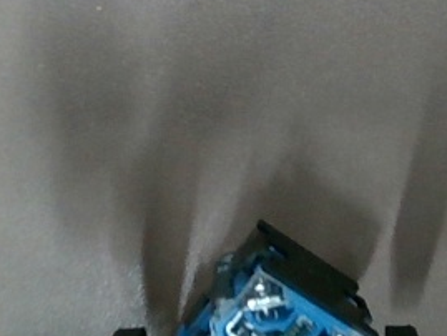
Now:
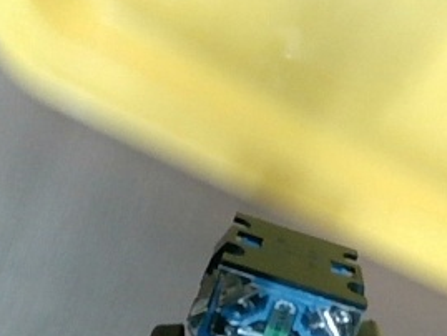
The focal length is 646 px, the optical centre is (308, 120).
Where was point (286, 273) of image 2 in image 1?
moved
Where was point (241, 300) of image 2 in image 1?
moved
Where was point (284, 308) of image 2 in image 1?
moved
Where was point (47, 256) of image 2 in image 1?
out of view
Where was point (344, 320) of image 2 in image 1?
moved
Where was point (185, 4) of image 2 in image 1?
out of view
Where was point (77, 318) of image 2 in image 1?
out of view
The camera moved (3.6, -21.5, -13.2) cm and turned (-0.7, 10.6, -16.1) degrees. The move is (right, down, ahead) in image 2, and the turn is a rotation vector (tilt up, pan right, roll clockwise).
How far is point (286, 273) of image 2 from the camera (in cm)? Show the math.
Same point in image 1: it moved, so can't triangulate
Depth: about 13.8 cm
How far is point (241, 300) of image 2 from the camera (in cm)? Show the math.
Same point in image 1: it moved, so can't triangulate
Depth: about 13.4 cm
